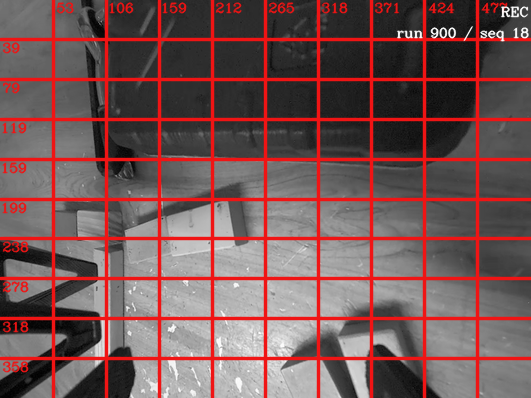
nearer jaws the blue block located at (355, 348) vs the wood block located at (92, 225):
The blue block.
